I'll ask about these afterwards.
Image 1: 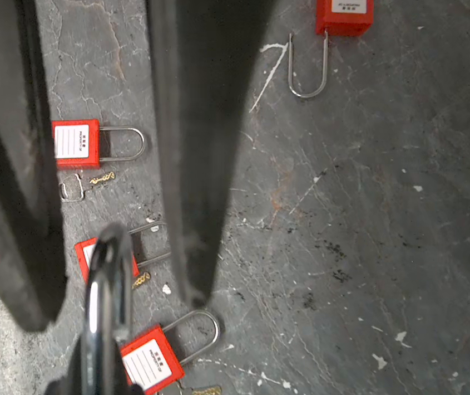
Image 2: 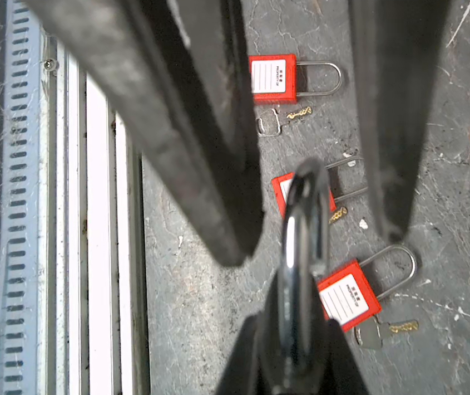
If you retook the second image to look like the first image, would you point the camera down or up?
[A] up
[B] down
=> [A] up
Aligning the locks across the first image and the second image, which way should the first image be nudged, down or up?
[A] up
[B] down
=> [A] up
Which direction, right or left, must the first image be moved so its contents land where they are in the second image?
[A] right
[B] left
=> [A] right
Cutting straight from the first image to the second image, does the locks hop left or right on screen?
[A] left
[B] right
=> [B] right
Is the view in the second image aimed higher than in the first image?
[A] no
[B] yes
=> [A] no
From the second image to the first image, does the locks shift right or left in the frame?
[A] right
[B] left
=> [B] left
